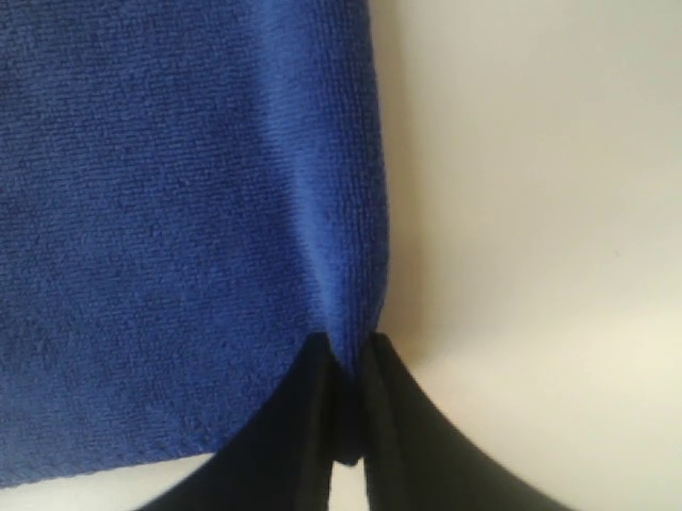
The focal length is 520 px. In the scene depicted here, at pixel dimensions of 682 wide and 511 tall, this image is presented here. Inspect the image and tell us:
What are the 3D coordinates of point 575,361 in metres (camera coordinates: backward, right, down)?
(-0.128, 0.057, 0.031)

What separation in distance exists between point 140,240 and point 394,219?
0.058 meters

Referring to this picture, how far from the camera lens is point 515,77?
0.119 m

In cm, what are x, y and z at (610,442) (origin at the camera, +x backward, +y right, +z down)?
(-13.0, 6.6, 5.2)

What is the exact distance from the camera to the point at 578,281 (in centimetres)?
12.5

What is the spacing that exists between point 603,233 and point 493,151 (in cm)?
3.2

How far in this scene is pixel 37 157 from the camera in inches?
4.43

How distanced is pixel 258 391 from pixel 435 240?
0.054 m

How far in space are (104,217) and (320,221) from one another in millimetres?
47

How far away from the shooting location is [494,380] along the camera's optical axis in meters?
0.129

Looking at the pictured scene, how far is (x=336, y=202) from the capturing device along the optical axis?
10.8 centimetres

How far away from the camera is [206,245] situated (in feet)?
0.379

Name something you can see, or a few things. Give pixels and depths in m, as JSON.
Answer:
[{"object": "blue towel", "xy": [161, 213], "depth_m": 0.115}]

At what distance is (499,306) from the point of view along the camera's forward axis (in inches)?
4.97

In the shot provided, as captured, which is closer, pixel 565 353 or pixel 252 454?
pixel 252 454

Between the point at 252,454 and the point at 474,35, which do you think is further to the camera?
the point at 474,35

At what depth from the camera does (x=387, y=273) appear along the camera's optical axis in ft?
0.382
